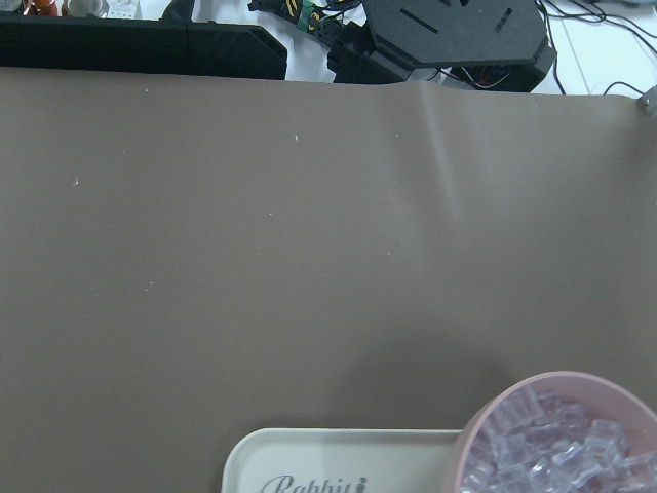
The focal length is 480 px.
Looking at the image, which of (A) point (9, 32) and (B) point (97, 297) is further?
(A) point (9, 32)

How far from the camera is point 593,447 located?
375 mm

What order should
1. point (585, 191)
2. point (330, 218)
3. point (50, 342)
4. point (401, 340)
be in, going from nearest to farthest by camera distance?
point (50, 342) → point (401, 340) → point (330, 218) → point (585, 191)

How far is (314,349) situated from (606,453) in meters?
0.246

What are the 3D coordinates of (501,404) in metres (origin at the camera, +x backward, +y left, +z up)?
(-0.371, -0.134, -0.120)

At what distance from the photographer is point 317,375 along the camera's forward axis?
1.380 feet

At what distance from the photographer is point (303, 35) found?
2.295 feet

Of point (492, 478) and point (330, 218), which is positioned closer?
point (492, 478)

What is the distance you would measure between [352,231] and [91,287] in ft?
0.799

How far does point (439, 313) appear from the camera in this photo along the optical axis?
0.467 meters

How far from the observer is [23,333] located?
0.385m

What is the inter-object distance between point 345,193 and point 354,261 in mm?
75

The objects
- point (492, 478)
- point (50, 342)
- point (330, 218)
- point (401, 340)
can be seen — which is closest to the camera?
point (492, 478)

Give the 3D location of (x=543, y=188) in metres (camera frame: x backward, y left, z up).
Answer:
(-0.552, -0.248, 0.070)

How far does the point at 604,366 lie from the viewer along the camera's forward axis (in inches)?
19.01

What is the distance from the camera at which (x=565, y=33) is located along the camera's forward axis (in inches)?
32.71

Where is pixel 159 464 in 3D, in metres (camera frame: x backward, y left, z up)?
(-0.370, 0.131, -0.167)

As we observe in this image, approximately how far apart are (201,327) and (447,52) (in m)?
0.429

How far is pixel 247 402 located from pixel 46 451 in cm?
15.3

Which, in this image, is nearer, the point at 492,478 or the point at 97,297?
the point at 492,478

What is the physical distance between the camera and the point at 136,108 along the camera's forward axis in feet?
1.584

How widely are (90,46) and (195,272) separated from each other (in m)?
0.263

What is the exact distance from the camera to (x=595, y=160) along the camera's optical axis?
58.4 centimetres
